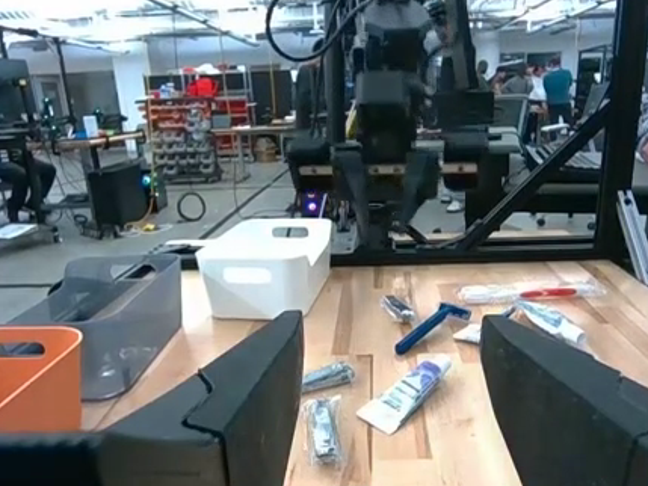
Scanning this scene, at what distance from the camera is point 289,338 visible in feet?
0.301

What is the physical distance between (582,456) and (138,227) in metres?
3.666

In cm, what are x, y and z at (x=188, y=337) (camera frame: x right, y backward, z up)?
(-12.4, -45.3, -8.7)

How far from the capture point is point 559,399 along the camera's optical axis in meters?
0.072

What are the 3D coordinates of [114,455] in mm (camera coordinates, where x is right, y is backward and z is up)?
(-16, -37, -16)

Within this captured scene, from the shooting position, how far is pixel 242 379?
0.073 metres

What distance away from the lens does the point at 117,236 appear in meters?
3.338

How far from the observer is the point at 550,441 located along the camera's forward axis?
0.075 meters

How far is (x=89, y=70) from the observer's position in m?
4.181

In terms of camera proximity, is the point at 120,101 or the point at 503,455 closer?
the point at 503,455

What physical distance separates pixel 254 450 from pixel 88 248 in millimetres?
3406

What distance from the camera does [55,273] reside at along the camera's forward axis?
109.46 inches

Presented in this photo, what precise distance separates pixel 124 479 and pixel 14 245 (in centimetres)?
380.8

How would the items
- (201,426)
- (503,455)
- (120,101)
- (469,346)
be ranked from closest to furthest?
1. (201,426)
2. (503,455)
3. (469,346)
4. (120,101)

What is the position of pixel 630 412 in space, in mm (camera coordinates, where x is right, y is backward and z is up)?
(40, -61, -22)

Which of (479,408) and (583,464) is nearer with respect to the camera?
(583,464)

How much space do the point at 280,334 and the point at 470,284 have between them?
1.446ft

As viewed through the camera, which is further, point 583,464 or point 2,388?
point 2,388

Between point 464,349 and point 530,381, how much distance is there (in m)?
0.328

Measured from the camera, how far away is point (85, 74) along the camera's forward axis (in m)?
4.192

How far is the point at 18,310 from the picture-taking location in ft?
7.732

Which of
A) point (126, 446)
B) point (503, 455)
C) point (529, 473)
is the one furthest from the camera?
point (503, 455)
